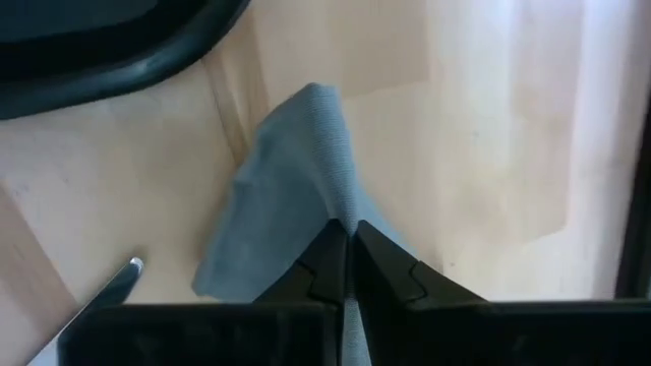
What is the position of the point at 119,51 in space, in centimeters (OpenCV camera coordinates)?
(-7.6, -4.9, 12.2)

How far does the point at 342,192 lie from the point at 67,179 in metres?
0.122

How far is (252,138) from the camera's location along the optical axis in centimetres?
15.7

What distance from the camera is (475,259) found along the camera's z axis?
9.34 inches

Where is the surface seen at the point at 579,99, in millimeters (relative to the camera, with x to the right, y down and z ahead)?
(167, -55, 214)

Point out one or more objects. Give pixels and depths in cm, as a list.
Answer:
- grey cloth (275, 203): 15.3 cm

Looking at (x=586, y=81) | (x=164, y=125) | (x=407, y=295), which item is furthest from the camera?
(x=586, y=81)

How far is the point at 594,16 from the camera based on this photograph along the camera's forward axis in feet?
0.640

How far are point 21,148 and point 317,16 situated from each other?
0.136m

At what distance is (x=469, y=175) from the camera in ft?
0.695

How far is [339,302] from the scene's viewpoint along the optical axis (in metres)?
0.062

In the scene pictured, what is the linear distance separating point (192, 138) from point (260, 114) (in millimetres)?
33

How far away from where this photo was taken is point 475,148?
0.677 ft

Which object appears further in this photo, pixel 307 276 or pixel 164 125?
pixel 164 125

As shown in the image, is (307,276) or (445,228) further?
(445,228)

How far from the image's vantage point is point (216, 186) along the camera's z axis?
161 millimetres

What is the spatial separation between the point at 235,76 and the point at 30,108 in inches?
2.98

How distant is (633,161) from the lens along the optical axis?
0.762ft
